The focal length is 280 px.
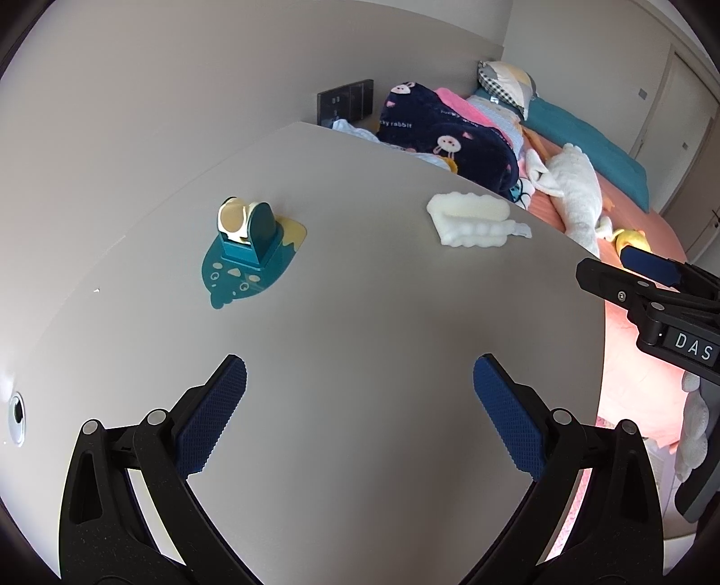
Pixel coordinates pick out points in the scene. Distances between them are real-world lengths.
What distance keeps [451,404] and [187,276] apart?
229mm

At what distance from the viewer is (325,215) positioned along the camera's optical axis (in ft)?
0.836

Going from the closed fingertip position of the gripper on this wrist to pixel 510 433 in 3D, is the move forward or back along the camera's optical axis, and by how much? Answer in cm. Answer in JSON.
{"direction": "back", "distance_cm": 5.9}

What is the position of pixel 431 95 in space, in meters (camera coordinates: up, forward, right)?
(0.385, 0.453, 0.141)

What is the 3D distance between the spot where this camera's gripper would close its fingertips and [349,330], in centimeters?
6.1

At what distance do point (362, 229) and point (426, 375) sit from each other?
0.139 m

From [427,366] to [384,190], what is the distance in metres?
0.189

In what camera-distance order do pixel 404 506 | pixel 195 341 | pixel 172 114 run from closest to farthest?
pixel 404 506 < pixel 195 341 < pixel 172 114

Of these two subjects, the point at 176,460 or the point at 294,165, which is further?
the point at 294,165

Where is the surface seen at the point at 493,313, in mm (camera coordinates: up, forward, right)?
(-22, 208, 107)

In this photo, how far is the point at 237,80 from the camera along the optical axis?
245mm

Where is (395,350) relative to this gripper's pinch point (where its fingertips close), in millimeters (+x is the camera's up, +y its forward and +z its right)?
(-9, 55, 23)

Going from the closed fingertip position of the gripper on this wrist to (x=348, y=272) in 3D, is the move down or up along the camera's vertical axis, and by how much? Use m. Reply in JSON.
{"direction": "up", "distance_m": 0.046}

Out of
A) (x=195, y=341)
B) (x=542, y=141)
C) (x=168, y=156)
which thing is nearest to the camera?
(x=195, y=341)

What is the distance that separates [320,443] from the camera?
0.147 meters

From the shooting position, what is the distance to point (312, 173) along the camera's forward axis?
0.294m

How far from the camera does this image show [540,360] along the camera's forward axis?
0.186m

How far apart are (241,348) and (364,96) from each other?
0.529 metres

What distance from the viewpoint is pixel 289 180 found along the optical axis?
28.4cm

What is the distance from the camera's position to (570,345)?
7.67 inches

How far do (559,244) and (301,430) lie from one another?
0.327 m

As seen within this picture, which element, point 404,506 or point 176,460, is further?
point 404,506

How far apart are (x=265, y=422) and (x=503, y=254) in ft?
0.816

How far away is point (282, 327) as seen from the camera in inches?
7.40

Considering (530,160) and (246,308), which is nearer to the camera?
(246,308)

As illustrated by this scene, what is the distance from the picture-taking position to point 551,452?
51 millimetres

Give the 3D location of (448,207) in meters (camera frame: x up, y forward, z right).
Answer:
(0.070, 0.234, 0.078)
